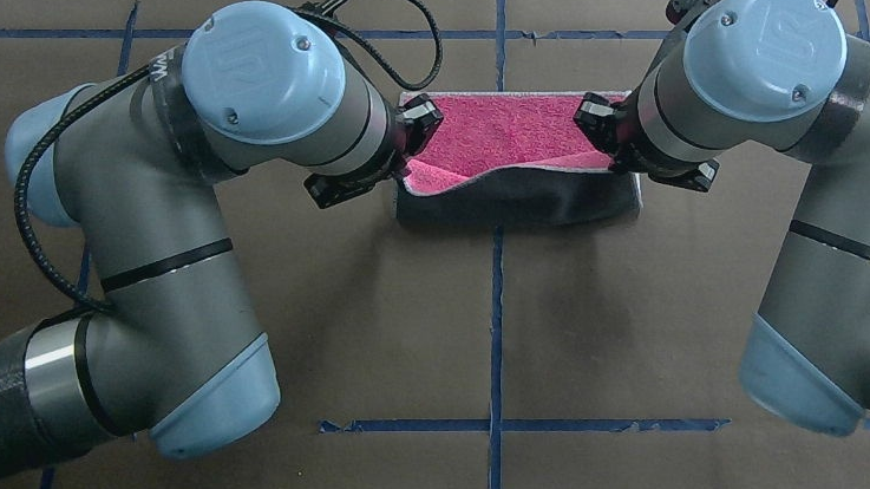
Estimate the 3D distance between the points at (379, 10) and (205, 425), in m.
0.54
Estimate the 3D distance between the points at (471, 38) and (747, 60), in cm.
49.7
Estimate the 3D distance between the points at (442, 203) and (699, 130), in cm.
35.5
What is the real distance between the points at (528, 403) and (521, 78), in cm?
32.9
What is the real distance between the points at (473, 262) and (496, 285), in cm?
3.2
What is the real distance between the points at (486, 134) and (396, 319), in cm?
20.5
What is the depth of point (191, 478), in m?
0.74
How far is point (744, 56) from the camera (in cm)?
43.1
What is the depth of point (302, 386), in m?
0.77
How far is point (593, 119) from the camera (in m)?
0.67
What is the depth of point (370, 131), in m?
0.55
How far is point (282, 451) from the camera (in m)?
0.74
